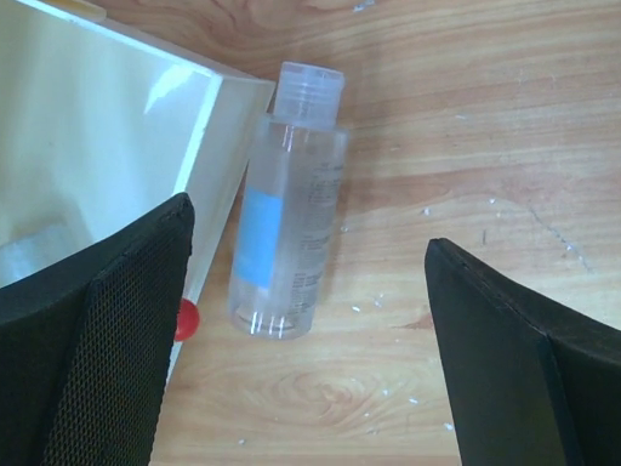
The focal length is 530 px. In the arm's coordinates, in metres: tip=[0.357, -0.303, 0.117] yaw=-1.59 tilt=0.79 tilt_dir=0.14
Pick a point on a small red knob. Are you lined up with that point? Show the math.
Small red knob: pixel (193, 319)
Going straight down, the gripper lands at: (346, 198)
Offset right in the picture: about -0.064 m
Offset up in the picture: about -0.052 m
Picture right, in the arm's axes = (cos(yaw), sin(yaw)) = (cos(-1.59), sin(-1.59)) = (-0.019, -1.000)
Picture up, in the arm's axes = (-sin(yaw), cos(yaw)) = (1.000, -0.019)
Move = offset right * picture right + offset up * picture up = -0.064 * (-0.019, -1.000) + (-0.052) * (1.000, -0.019) = (-0.051, 0.065) m
Goal = tip + move = (0.357, -0.303) + (-0.051, 0.065) = (0.306, -0.238) m
Length of the move = sqrt((-0.051)^2 + 0.065^2) = 0.083 m
Lined up (within 0.02 m)? 0.083 >= 0.02, so no
